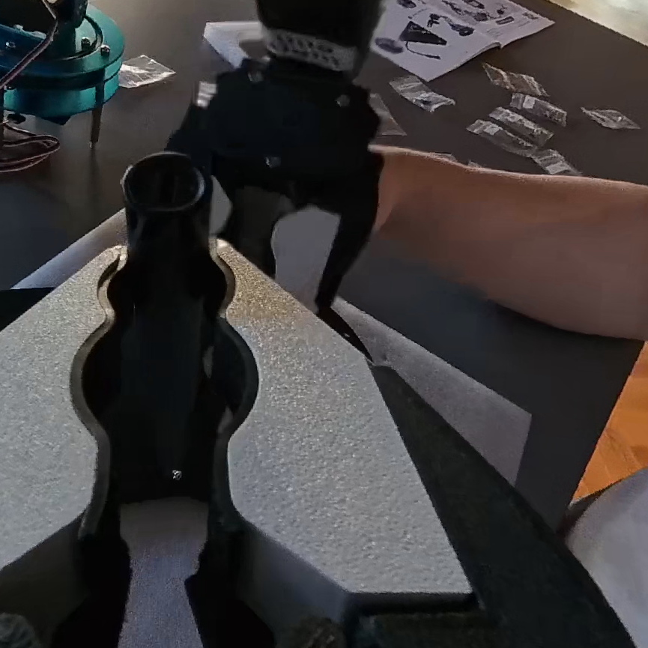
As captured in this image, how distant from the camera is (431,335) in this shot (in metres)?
0.420

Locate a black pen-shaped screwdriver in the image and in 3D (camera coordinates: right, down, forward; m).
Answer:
[162,332], at (-0.037, 0.002, 0.132)

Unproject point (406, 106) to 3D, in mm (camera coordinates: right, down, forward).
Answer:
(73, -223, 642)

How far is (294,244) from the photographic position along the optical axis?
0.834 ft

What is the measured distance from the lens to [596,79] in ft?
2.872

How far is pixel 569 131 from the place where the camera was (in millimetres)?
730

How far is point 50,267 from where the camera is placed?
1.061 feet

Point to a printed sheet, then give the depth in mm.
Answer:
(458, 22), 846 mm

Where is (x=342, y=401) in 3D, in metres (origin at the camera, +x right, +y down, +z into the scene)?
(0.001, 0.011, 0.092)

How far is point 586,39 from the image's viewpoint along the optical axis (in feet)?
3.251

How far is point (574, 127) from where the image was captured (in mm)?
738

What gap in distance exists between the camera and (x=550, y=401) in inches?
16.57
